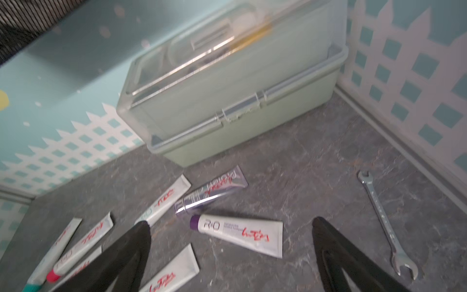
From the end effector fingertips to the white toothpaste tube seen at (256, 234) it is 8.8 in.
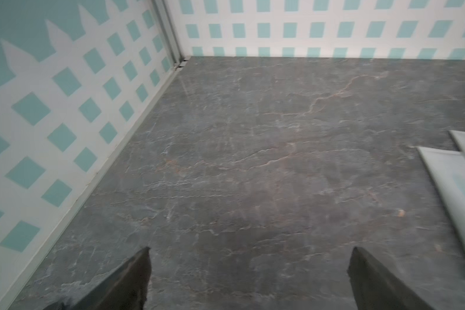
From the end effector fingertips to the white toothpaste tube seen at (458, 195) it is 10.4 in.
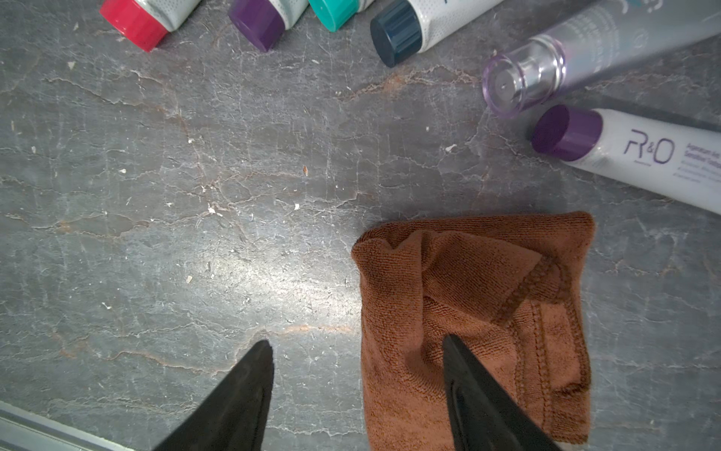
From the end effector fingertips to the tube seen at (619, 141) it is 6.9 in.
